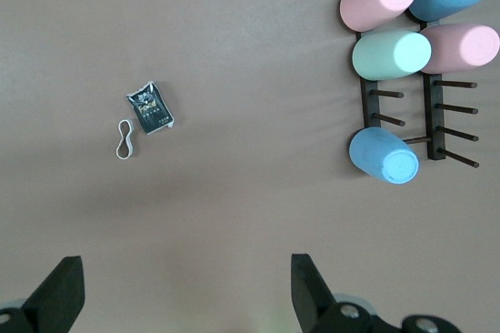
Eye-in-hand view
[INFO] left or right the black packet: left
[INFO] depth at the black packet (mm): 591
